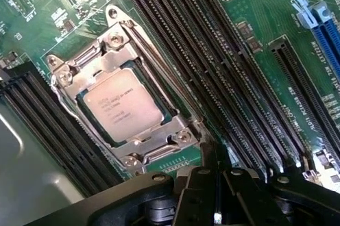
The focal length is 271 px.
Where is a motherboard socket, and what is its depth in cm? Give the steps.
Pixel: (122, 111)
Opposite edges: (90, 44), (155, 160)
Size in the image = √((155 - 90)² + (160 - 44)²) = 133 px
Actual size ≈ 8.4 cm
Distance from the camera = focal length × actual size / size in the image = 271 × 8.4 / 133 = 17.1 cm
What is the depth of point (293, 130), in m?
0.147
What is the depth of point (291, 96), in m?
0.144
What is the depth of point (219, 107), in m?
0.154
